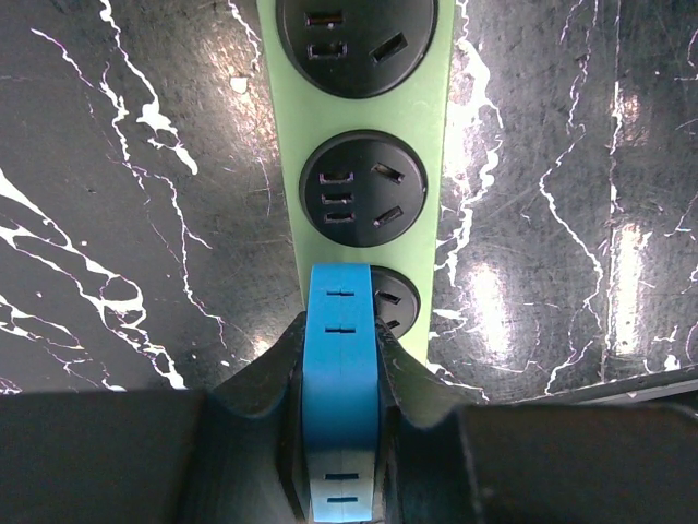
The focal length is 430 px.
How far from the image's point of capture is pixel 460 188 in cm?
15.4

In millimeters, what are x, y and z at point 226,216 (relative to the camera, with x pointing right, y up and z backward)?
(-47, 19, -161)

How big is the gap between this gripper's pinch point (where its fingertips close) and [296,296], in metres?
0.042

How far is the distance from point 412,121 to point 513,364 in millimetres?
148

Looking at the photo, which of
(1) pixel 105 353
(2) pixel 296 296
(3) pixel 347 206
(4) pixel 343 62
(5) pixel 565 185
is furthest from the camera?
(1) pixel 105 353

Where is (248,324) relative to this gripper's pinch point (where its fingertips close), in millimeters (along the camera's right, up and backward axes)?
(-45, -8, -45)

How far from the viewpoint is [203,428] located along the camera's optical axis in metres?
0.037

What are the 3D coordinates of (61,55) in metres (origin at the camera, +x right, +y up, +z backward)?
(-0.087, 0.064, -0.127)

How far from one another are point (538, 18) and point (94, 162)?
0.493 ft

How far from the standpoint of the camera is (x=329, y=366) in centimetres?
9.2

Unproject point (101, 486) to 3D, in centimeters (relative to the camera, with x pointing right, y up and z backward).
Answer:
(-1.7, -1.5, -2.9)

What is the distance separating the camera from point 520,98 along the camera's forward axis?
136mm

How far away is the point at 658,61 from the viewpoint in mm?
129

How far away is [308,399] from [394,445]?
2.4cm

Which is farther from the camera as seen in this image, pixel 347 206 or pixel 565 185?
pixel 565 185

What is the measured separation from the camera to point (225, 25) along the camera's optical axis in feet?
0.402

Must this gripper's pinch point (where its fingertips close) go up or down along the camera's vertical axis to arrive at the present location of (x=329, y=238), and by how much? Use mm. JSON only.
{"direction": "up", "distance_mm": 28}

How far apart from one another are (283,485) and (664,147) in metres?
0.162

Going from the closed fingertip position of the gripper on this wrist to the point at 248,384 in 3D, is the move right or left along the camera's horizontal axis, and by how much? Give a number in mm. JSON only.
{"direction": "left", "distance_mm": 18}

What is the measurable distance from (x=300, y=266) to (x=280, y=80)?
58mm

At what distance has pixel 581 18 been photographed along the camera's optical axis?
0.401ft

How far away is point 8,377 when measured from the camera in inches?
8.45

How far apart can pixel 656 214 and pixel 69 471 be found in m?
0.193

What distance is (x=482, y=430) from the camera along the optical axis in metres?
0.038

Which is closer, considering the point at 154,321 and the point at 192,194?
the point at 192,194

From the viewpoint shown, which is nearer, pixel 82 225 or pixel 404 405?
pixel 404 405

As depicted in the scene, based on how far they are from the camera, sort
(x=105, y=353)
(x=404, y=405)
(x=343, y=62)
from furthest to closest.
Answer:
(x=105, y=353) → (x=343, y=62) → (x=404, y=405)
